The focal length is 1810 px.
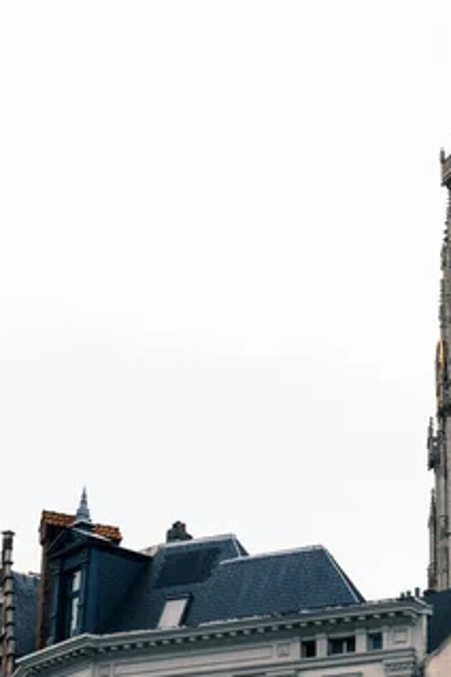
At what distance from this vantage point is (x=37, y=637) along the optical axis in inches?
2293

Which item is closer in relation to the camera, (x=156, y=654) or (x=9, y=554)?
(x=156, y=654)

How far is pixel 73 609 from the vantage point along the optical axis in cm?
5502

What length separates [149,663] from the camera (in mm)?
49909

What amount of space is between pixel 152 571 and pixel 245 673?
754 centimetres

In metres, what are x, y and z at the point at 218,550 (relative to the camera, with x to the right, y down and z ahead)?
(-0.23, 6.41, 54.52)

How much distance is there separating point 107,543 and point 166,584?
252cm

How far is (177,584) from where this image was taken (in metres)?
53.9

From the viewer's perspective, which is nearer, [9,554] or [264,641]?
[264,641]

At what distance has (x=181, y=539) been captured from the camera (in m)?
61.8

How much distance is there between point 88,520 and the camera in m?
57.5

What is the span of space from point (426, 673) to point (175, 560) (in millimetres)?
11150

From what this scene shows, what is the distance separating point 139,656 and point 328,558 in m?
6.04

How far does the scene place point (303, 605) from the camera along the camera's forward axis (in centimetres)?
4984

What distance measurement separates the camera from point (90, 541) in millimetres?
55178

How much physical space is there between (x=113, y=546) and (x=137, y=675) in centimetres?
661

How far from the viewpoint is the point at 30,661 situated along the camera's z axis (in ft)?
174

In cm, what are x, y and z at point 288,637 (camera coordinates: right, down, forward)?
(168, 803, 4815)

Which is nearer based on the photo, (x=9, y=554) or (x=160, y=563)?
(x=160, y=563)

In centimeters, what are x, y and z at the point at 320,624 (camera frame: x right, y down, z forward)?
(251, 760, 4766)

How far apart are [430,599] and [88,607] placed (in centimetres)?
1027
